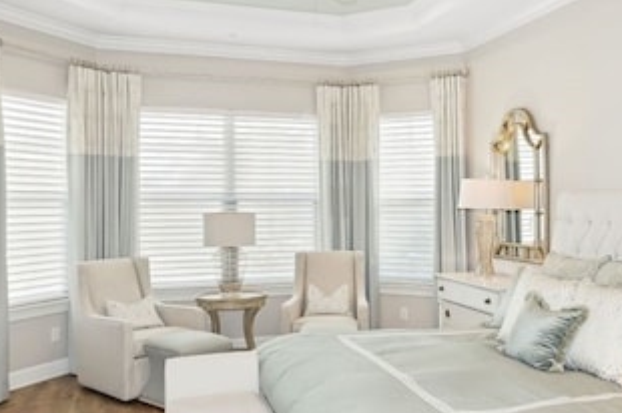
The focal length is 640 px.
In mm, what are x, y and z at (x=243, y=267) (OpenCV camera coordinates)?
(-631, 586, 6186)

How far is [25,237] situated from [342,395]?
373cm

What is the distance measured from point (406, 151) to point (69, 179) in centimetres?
303

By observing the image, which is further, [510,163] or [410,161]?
[410,161]

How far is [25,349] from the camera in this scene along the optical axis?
527 centimetres

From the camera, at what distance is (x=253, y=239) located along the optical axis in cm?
544

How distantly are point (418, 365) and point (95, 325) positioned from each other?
9.44 feet

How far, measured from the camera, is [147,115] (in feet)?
19.4

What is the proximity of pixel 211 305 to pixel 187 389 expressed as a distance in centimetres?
206

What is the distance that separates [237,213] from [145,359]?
1.39 meters

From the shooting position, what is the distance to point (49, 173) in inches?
216

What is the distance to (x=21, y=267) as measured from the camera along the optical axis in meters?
5.25

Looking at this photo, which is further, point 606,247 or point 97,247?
point 97,247

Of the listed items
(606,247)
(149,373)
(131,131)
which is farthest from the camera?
(131,131)

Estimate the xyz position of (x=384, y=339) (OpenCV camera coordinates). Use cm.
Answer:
(40, 71, 337)

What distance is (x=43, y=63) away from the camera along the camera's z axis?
5397 mm

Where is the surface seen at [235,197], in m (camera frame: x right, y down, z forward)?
(-0.71, -0.09, 6.18)

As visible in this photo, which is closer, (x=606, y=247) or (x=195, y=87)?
(x=606, y=247)

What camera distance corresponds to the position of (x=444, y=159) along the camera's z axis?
5.75 meters

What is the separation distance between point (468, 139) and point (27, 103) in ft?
12.4

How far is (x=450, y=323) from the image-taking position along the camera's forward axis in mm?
5064

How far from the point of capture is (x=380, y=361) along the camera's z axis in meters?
2.94

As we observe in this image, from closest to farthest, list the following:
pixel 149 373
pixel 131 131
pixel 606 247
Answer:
pixel 606 247, pixel 149 373, pixel 131 131
